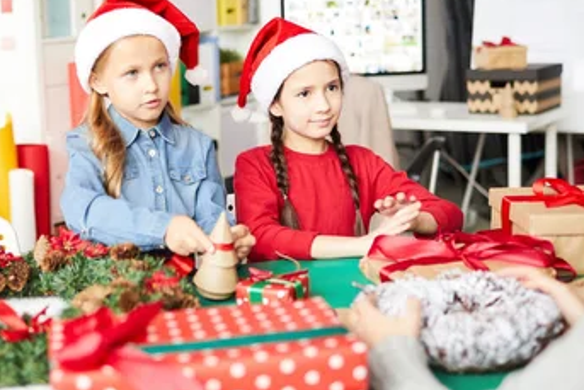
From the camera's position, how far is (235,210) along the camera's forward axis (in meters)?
2.23

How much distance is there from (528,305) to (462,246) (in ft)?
1.24

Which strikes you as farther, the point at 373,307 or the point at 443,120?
the point at 443,120

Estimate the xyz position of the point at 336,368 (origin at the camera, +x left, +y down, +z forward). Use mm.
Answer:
(-47, 187, 1071)

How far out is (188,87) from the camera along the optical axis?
17.0ft

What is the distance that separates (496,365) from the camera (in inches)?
50.1

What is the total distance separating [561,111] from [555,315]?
401 cm

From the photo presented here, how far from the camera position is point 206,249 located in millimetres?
1624

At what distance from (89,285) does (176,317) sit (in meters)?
0.40

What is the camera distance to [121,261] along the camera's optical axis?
1.57m

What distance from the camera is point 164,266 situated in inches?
63.9

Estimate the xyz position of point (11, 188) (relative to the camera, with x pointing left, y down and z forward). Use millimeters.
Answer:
(1187, -27, 4069)

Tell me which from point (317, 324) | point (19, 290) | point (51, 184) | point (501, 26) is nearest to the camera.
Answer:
point (317, 324)

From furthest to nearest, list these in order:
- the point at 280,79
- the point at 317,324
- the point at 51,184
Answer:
the point at 51,184, the point at 280,79, the point at 317,324

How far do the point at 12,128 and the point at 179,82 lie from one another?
1009 mm

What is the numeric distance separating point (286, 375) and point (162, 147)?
133cm

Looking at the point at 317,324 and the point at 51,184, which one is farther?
the point at 51,184

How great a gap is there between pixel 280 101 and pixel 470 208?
13.3ft

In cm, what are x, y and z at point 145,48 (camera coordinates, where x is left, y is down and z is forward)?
(34, -34, 222)

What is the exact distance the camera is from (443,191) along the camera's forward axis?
7.04 metres

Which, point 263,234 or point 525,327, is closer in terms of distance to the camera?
point 525,327

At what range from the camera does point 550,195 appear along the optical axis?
1880 mm

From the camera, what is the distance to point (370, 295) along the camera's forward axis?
1368mm
